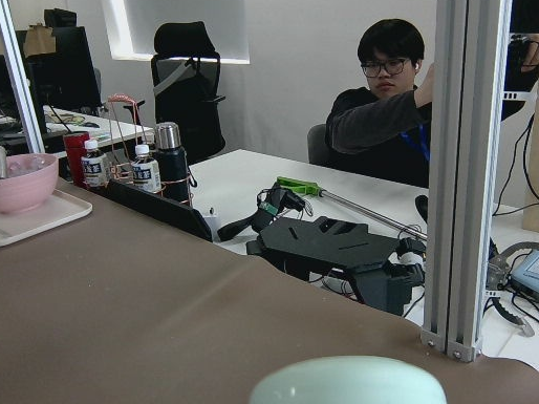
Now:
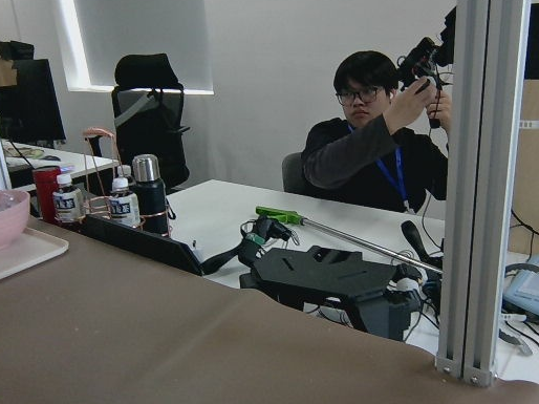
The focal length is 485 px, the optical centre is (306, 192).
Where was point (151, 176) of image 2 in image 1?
[172, 144]
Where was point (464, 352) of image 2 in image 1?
[447, 326]
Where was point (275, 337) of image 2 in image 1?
[271, 303]
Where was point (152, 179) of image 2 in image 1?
[173, 147]
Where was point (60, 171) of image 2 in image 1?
[88, 136]
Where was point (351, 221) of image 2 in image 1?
[371, 195]
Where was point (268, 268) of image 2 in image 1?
[274, 236]
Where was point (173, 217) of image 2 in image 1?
[195, 185]
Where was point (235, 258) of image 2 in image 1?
[250, 227]
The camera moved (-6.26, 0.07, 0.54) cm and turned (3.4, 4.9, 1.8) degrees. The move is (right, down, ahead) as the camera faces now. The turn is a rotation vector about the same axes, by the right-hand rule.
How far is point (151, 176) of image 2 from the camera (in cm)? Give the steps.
Match in image 1: (172, 144)
Lens distortion: small
With the camera's turn undone = (172, 144) rotated by (-3.4, -4.9, -1.8) degrees = (126, 177)
Parallax in x = 126 − 151 = -25 px
Pixels from centre = 126 − 306 = -180 px
Depth = (focal length × move right − pixels from centre × move ahead) ÷ parallax = (485 × (-6.26) − (-180) × 0.54) ÷ (-25) = (-3036.1 − (-97.2)) ÷ (-25) = -2938.9 ÷ (-25) = 117.6 cm
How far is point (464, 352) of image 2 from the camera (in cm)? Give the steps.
Match in image 1: (447, 326)
Lens distortion: small
With the camera's turn undone = (447, 326) rotated by (-3.4, -4.9, -1.8) degrees = (410, 350)
Parallax in x = 410 − 464 = -54 px
Pixels from centre = 410 − 306 = 104 px
Depth = (focal length × move right − pixels from centre × move ahead) ÷ parallax = (485 × (-6.26) − 104 × 0.54) ÷ (-54) = (-3036.1 − 56.16) ÷ (-54) = -3092.26 ÷ (-54) = 57.3 cm
